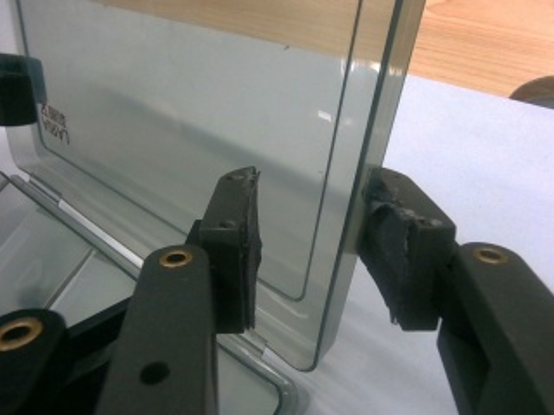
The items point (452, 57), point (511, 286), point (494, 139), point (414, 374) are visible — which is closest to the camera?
point (511, 286)

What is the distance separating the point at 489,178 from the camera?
161mm

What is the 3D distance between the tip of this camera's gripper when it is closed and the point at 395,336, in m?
0.065

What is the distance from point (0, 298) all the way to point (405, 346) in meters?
0.183

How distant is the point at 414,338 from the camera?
14.3 cm

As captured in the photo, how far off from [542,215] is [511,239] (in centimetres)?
1.6

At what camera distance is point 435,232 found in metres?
0.074

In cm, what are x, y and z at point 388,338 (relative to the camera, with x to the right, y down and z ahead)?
(4.3, 5.1, 14.5)

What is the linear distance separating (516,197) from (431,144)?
4.3cm

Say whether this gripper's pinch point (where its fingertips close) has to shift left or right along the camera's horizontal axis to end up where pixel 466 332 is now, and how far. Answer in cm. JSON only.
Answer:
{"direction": "right", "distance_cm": 2.4}

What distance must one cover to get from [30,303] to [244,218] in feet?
0.554

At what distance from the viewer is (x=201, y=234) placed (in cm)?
7.6

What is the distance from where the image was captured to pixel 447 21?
0.236 m

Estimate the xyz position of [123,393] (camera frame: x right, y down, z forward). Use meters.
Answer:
(-0.019, 0.023, 0.046)

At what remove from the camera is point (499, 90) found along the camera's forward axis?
203mm

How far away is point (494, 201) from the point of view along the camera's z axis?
0.156m

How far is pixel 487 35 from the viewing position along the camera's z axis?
0.222m

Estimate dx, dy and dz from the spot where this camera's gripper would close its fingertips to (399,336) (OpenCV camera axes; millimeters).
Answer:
(36, 43, 32)

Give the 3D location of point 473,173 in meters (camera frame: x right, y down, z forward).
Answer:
(0.087, -0.015, 0.164)

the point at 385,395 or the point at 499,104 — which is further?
the point at 499,104

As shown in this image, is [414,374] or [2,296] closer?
[414,374]

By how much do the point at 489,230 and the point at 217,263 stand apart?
4.86 inches

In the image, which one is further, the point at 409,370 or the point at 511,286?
the point at 409,370

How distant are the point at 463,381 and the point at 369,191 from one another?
1.90 inches

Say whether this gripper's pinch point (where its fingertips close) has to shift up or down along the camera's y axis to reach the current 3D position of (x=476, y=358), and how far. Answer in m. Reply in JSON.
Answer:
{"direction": "down", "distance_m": 0.021}

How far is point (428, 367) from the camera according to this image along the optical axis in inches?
5.38

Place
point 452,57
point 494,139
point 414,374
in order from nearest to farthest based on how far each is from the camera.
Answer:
point 414,374
point 494,139
point 452,57
